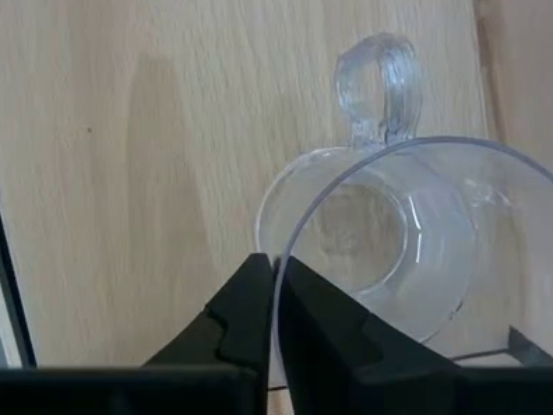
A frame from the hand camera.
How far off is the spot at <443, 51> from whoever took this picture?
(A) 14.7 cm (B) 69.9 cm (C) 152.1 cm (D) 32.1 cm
(D)
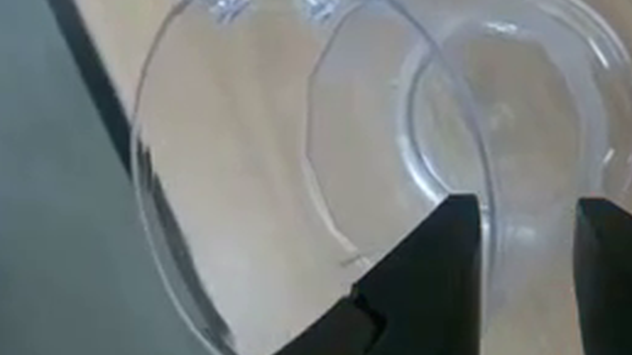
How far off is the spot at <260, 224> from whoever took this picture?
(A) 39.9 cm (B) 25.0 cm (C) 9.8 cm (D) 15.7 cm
(B)
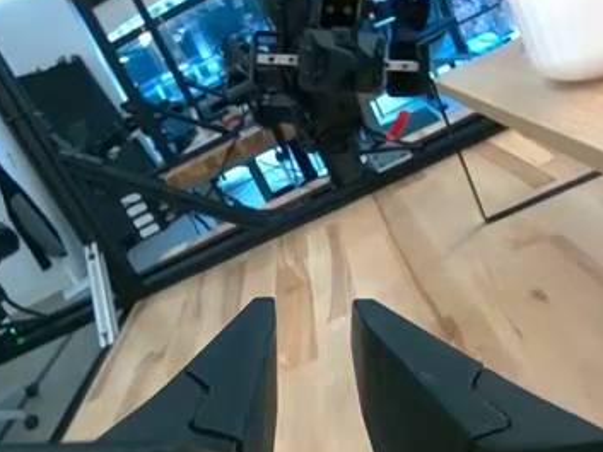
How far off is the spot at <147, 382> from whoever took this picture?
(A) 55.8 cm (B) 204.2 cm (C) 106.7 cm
(A)
